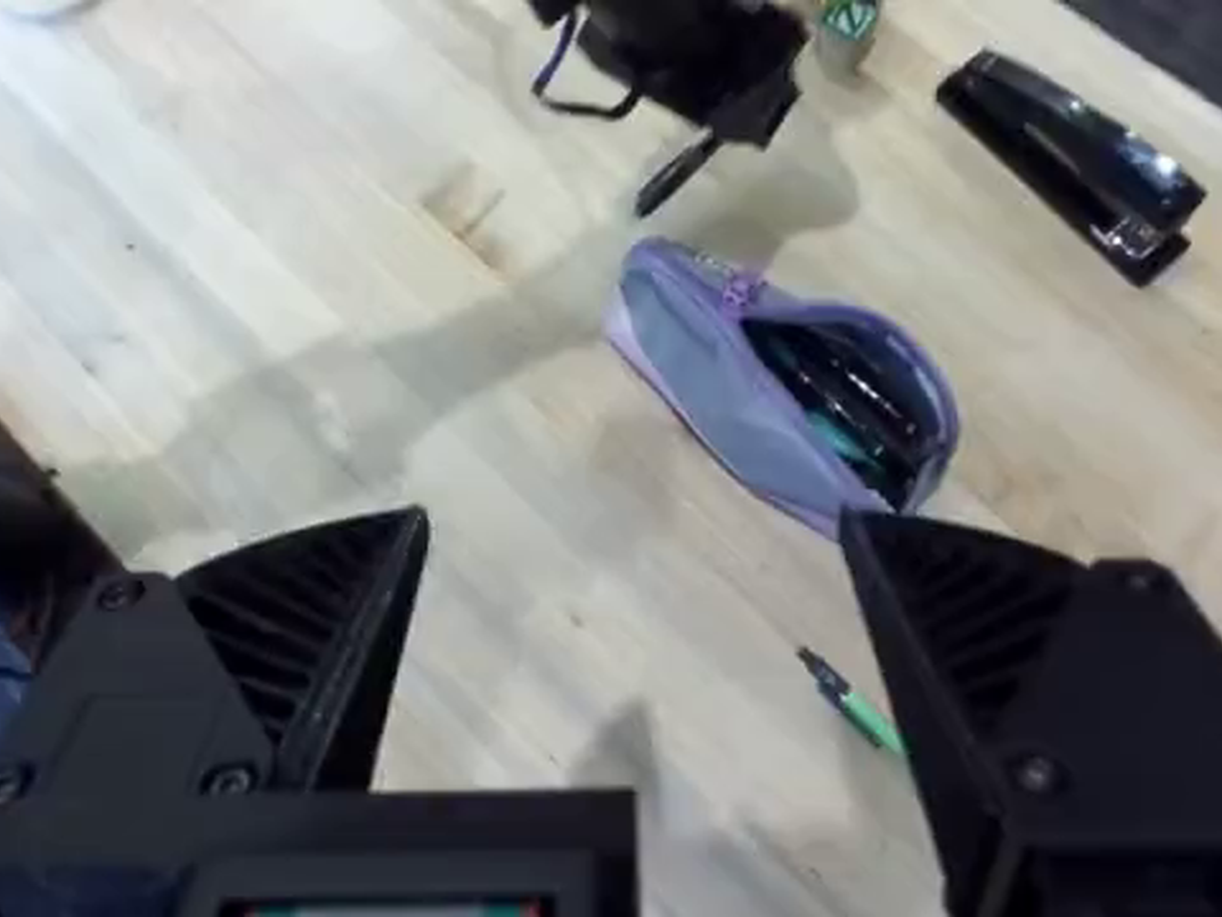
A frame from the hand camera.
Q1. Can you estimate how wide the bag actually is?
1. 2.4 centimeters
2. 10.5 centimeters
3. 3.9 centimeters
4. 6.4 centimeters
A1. 2

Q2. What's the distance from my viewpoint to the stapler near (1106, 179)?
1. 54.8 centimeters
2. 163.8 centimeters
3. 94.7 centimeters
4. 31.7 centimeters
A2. 1

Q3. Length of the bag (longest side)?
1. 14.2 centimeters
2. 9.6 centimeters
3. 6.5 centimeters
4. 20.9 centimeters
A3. 4

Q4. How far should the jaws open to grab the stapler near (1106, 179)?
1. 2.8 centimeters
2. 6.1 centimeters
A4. 2

